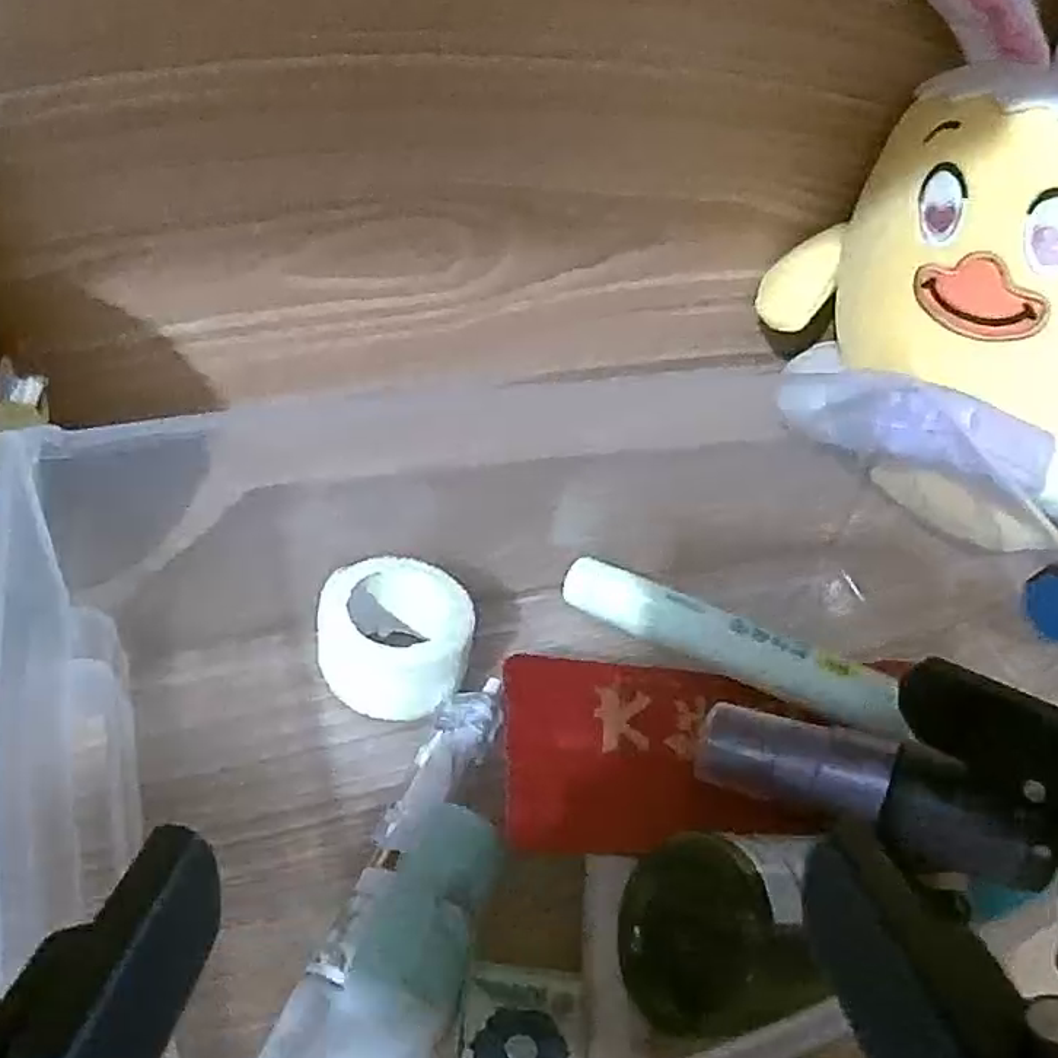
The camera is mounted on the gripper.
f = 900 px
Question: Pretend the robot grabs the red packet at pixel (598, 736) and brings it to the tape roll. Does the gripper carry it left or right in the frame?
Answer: left

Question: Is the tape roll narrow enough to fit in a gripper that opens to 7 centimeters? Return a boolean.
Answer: true

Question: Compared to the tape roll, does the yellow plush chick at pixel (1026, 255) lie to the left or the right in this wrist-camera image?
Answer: right

